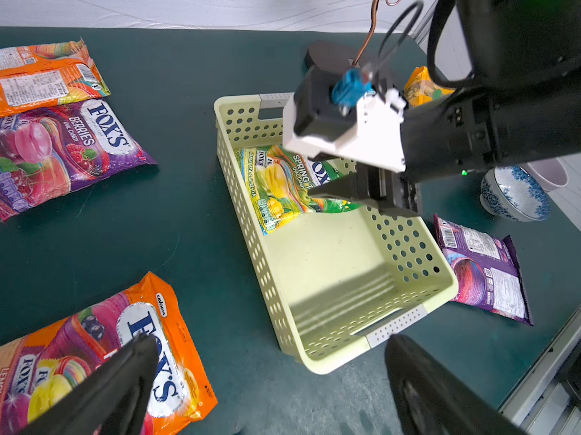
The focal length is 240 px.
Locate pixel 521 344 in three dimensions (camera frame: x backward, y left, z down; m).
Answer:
(-0.398, -0.342, 0.178)

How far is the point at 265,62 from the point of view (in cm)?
46.8

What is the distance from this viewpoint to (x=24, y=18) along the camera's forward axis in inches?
12.55

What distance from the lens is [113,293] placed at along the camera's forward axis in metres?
0.242

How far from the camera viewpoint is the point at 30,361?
0.184 meters

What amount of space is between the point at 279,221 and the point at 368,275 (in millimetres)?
145

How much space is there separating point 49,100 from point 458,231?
602 mm

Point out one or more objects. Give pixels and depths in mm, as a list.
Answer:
- orange packet (78, 357): 194 mm
- pale yellow-green basket (334, 353): 213 mm
- green-yellow candy packet (277, 188): 335 mm

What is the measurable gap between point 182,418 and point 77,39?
506 mm

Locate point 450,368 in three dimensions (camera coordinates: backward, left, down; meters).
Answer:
(-0.340, -0.206, 0.184)

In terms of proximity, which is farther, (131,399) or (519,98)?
(519,98)

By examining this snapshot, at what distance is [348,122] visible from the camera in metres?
0.133

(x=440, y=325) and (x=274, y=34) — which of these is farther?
(x=274, y=34)

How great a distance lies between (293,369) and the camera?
0.900ft

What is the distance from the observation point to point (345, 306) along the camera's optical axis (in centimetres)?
31.9

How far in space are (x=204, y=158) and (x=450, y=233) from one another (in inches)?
15.83

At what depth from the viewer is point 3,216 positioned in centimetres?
21.5

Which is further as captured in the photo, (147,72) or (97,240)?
(147,72)
